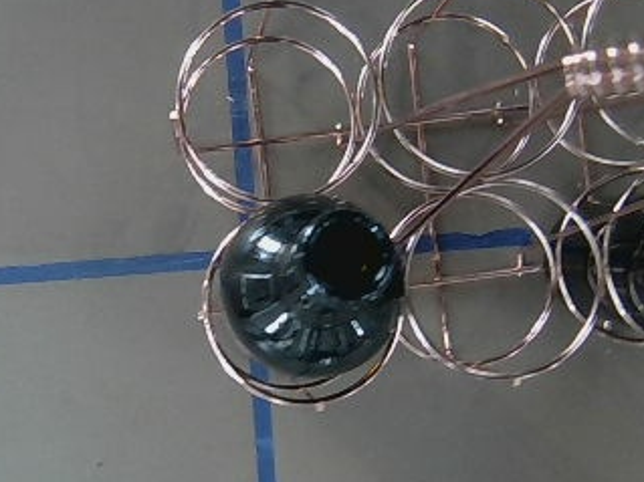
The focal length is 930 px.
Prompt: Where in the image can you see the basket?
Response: (261, 85)

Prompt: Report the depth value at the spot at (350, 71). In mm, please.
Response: 524 mm.

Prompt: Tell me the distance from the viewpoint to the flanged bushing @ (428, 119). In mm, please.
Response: Flanged bushing not found.

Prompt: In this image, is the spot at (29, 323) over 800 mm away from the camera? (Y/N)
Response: N.

